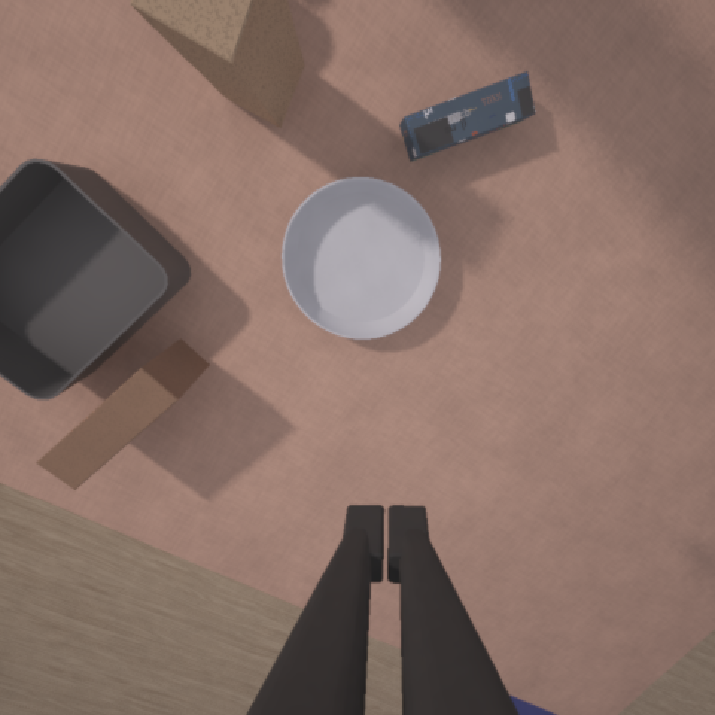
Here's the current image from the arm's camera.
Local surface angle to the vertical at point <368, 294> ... 90 deg
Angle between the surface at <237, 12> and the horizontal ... 1 deg
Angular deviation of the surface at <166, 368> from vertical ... 0 deg
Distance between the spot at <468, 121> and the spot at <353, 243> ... 121 mm
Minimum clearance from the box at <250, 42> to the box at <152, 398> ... 184 mm
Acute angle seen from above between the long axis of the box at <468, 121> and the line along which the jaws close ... 20 deg
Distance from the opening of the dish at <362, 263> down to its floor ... 21 mm
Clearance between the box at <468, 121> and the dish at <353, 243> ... 23 mm
